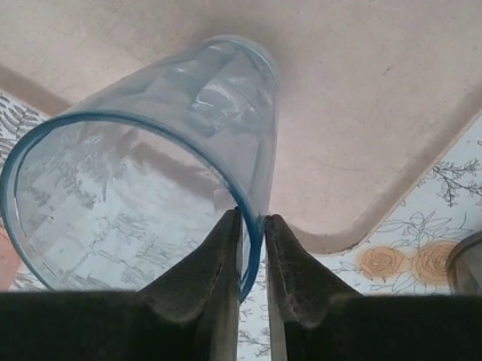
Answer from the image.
The lateral offset of the translucent blue tumbler seen at x=137, y=200 from the gripper fingertips is 4.7 cm to the left.
In this image, the depth of the flat beige-pink tray seen at x=346, y=30 is roughly 23.8 cm.
Looking down the gripper's axis, the fingertips are behind the translucent blue tumbler seen at x=137, y=200 by 2.3 cm.
Taken left-right from the claw, the flat beige-pink tray seen at x=346, y=30 is located 4.8 cm to the right.
